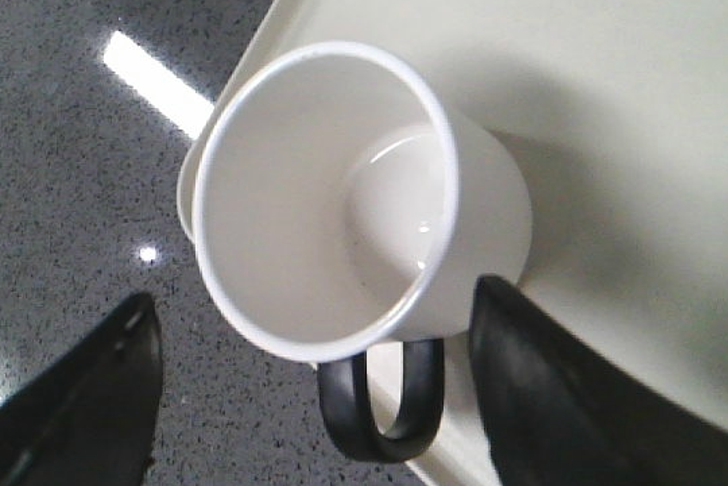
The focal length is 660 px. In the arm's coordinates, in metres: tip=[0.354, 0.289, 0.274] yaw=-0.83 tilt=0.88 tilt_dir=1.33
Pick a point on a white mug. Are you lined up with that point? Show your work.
White mug: pixel (356, 205)
Where the gripper would land if lowered vertically: (565, 358)
Error right in the picture ≈ -0.078 m
Error up in the picture ≈ 0.066 m
Picture right, in the arm's axes = (cos(yaw), sin(yaw)) = (cos(-0.83), sin(-0.83)) = (0.675, -0.738)
Picture up, in the arm's axes = (-sin(yaw), cos(yaw)) = (0.738, 0.675)
Move = error right · picture right + error up · picture up = -0.078 · (0.675, -0.738) + 0.066 · (0.738, 0.675) = (-0.004, 0.102) m
Target = tip + move = (0.354, 0.289) + (-0.004, 0.102) = (0.350, 0.391) m
Distance to move = √((-0.004)² + 0.102²) = 0.102 m
Lined up (within 0.02 m)? 0.102 ≥ 0.02, so no
